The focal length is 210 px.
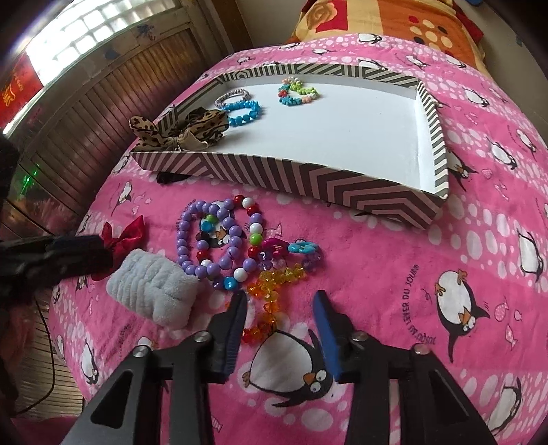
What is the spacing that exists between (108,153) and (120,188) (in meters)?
0.252

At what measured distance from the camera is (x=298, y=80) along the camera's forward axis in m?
0.248

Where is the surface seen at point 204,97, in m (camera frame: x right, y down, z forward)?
(-0.120, -0.242, 0.277)

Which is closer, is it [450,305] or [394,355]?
[394,355]

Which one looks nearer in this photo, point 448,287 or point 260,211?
point 448,287

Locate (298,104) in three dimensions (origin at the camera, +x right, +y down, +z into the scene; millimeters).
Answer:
(29, -174, 223)

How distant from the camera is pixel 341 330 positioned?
0.269 ft

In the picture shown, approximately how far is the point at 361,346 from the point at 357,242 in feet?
0.257

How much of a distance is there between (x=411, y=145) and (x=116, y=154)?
0.605 metres

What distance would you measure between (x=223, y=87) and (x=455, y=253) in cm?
41.2

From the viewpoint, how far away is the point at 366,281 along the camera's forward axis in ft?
0.399

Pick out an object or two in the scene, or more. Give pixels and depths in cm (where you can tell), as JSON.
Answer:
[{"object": "blanket", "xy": [411, 240], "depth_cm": 12.4}, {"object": "box", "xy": [308, 178], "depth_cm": 13.0}, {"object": "orange bead bracelet", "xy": [271, 294]}, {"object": "scrunchie", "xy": [154, 291], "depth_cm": 12.1}, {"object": "purple bead bracelet", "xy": [206, 240]}]

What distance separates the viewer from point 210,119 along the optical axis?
0.195 m

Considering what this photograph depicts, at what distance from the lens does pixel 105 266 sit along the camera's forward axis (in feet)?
0.337

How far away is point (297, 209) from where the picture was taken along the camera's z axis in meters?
0.155

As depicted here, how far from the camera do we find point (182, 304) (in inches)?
4.91

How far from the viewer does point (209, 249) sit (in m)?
0.162

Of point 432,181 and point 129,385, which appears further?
point 432,181
